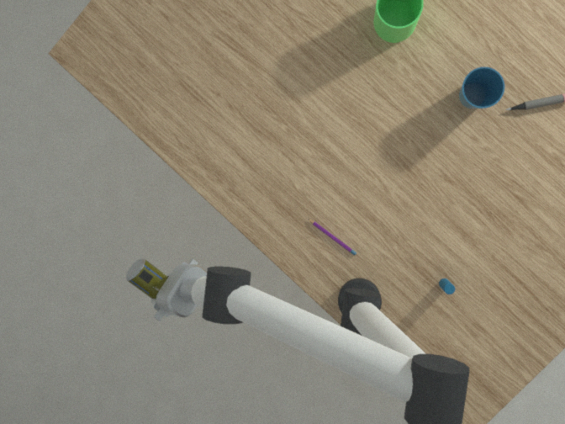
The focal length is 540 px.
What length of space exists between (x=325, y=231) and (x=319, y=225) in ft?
0.065

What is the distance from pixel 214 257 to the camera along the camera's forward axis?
2096 millimetres

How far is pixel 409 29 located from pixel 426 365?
70.2cm

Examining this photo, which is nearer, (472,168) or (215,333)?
(472,168)

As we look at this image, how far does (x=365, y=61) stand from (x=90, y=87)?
628 millimetres

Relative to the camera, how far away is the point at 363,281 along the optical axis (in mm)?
1167

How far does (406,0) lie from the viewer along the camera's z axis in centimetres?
113.6

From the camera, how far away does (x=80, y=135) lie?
7.010 ft

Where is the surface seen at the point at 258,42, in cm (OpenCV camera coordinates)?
(-5.3, -37.5, 120.1)

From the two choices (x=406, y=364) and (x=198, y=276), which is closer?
(x=406, y=364)

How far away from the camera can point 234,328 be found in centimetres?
210.0

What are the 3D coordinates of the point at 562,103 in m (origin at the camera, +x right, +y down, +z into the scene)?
(0.584, -0.225, 1.130)

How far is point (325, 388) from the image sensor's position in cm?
206.9

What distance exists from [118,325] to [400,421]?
1.150 metres

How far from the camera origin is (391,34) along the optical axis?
110.3cm

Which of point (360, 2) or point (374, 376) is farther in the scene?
point (360, 2)

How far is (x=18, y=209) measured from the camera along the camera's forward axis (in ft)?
7.169
